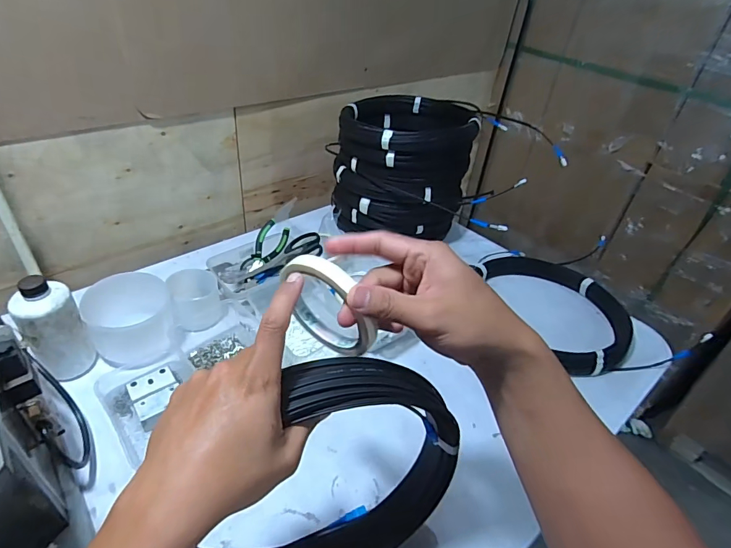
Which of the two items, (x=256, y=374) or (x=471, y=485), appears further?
(x=471, y=485)

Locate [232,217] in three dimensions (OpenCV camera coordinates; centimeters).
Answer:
(-33.9, -14.4, 101.1)

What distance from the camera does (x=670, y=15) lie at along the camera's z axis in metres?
1.03

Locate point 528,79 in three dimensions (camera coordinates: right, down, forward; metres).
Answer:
(0.511, -0.619, 1.347)

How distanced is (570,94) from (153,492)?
143.4 cm

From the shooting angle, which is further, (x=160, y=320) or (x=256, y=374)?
(x=160, y=320)

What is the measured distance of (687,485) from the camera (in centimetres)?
136.7

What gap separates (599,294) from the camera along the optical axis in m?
0.82

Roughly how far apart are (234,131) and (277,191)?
20.9 cm

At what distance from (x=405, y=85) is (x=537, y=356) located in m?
1.05

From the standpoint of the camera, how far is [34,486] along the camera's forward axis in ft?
1.23

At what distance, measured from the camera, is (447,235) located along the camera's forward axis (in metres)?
1.01

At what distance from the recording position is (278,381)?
27.5cm

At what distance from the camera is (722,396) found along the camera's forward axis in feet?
4.05

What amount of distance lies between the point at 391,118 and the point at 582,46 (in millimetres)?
656

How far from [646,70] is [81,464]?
4.734 ft

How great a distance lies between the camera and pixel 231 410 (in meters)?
0.25

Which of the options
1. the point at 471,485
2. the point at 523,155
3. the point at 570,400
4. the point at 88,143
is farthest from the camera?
the point at 523,155

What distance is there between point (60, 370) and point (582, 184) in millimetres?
1429

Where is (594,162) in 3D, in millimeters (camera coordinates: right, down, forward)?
(678, -337, 1290)

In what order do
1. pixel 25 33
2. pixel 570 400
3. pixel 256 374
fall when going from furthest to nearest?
pixel 25 33 > pixel 570 400 > pixel 256 374

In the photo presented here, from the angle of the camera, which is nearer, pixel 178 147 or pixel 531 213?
pixel 178 147

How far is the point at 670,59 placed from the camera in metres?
1.06
